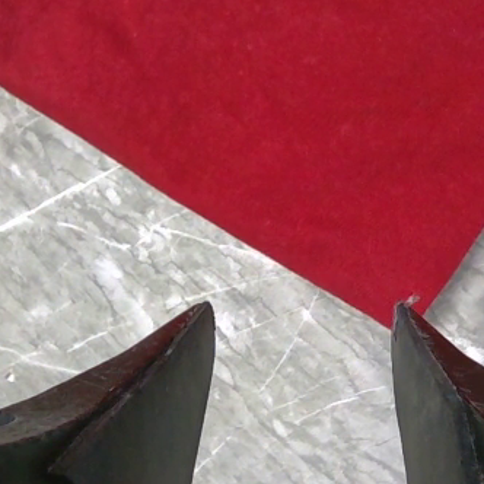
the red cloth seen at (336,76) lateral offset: right 1 cm
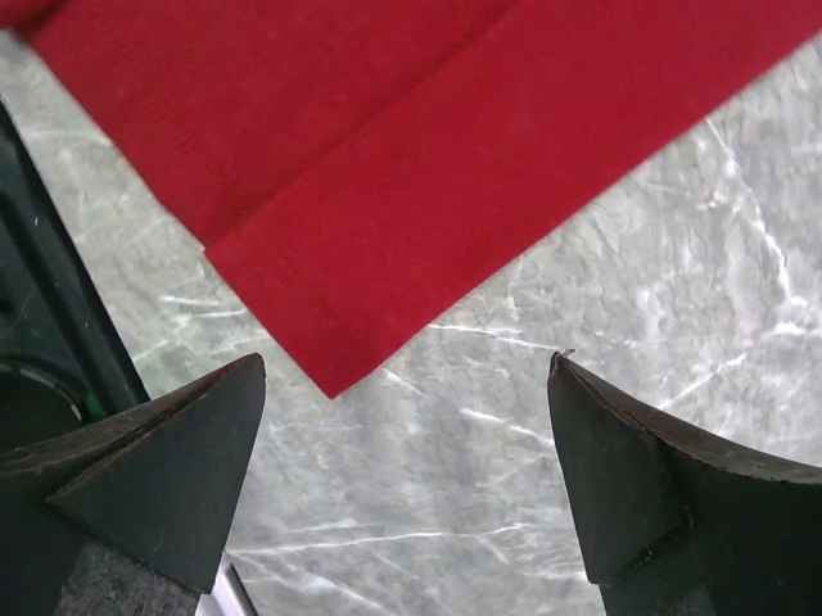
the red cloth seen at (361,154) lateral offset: left 2 cm
